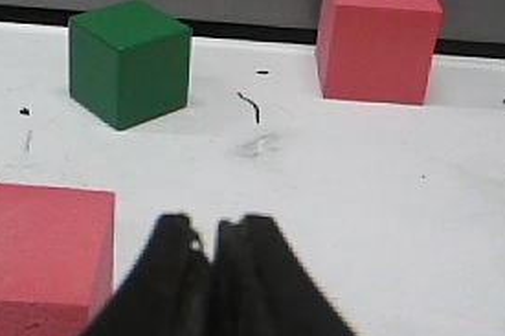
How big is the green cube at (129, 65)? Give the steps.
Actual size ≈ 7.1 cm
Opposite edges: (129, 0), (129, 125)
Size in the image = 125 − 0 = 125 px
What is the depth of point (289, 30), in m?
0.588
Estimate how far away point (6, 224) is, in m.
0.302
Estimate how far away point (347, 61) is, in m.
0.512
